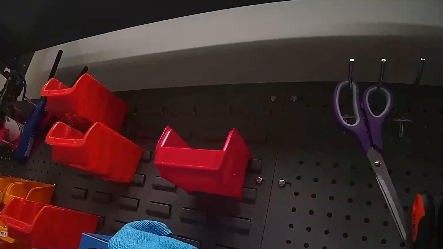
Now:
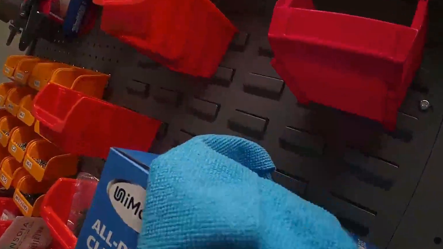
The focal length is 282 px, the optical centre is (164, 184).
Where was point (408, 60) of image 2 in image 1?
[226, 166]
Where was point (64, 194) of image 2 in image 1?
out of view
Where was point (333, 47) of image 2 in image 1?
[186, 167]
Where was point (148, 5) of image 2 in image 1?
[85, 146]
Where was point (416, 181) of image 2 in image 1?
[263, 226]
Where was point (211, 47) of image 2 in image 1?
[128, 163]
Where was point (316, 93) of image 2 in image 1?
[191, 187]
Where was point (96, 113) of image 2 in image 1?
[54, 216]
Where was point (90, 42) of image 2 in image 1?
[34, 159]
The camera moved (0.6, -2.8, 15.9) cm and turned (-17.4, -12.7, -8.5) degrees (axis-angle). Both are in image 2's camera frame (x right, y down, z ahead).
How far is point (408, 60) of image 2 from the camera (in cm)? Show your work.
Same point in image 1: (226, 166)
Lens distortion: too large to triangulate
Depth ≈ 14.9 cm
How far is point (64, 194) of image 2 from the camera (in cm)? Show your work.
Same point in image 1: out of view, so can't triangulate
Depth ≈ 33.3 cm
